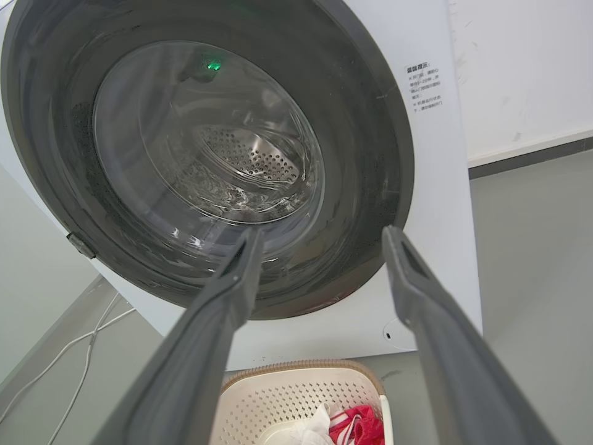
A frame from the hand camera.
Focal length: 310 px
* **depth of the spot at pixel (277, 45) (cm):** 27.5
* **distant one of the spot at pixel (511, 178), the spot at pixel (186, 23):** spot at pixel (511, 178)
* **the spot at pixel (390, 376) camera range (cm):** 58.2
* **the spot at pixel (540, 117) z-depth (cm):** 83.4
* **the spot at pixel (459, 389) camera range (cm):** 6.0
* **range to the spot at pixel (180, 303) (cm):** 52.0
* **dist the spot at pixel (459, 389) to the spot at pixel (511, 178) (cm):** 106.5
